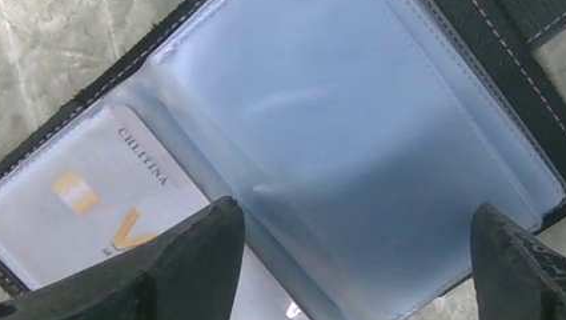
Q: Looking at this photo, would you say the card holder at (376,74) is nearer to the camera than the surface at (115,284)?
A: No.
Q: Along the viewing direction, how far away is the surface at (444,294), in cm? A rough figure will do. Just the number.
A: 16
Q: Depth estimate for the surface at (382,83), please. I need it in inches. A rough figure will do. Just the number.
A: 5
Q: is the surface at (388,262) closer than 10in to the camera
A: Yes.
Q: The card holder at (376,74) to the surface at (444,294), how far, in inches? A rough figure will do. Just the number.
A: 3
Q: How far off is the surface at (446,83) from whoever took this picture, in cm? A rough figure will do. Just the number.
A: 13
